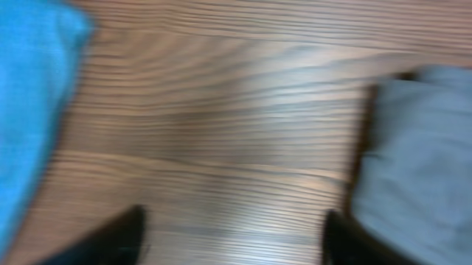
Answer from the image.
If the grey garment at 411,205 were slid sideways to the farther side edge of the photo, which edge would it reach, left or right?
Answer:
left
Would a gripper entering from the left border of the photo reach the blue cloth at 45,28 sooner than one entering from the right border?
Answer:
yes
